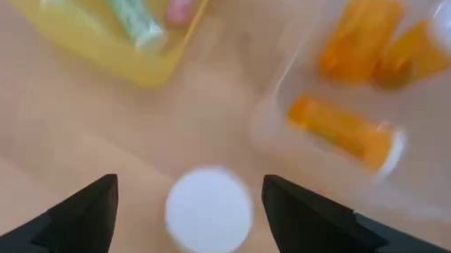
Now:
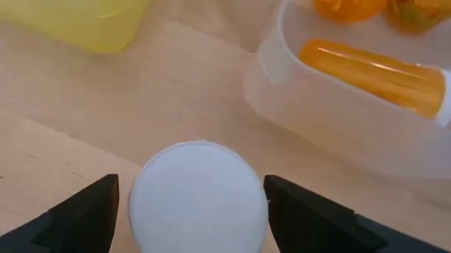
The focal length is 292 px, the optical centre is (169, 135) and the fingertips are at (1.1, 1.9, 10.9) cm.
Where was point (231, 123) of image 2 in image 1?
[239, 152]
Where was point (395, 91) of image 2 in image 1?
[354, 146]
